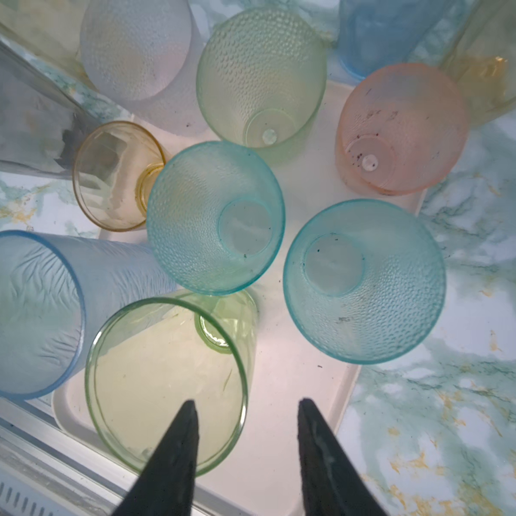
As seen in the picture, which way should the gripper move horizontally to make room between itself and the tray at (256, 480)?
[A] right
[B] left
[B]
After the gripper moves 40 mm in its pointing direction, are the fingertips short of the point level with the tray at (256, 480)?
[A] Yes
[B] No
[A]
